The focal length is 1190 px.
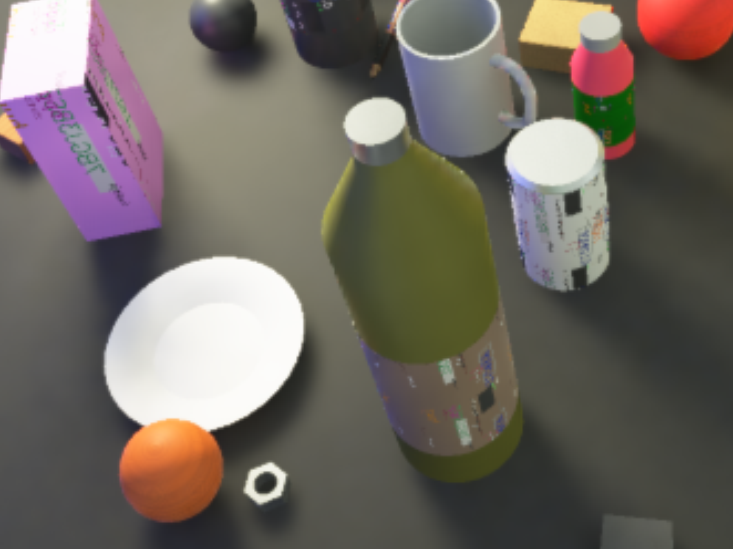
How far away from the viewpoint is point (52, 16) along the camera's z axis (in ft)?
2.913

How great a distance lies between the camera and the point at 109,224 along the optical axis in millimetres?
964

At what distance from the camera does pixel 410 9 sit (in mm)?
908

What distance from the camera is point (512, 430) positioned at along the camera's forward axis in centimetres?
78.1

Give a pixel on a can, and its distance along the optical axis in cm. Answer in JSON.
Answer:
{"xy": [559, 202], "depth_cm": 77.4}

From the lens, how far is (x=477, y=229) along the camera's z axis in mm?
616

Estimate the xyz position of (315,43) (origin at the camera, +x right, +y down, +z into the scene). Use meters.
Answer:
(-0.044, -0.200, 1.017)

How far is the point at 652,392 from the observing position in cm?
80.3

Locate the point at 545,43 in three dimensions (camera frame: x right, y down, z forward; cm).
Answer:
(14.9, -19.2, 96.6)

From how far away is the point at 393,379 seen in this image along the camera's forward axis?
27.48 inches

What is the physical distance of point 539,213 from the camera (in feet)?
2.589
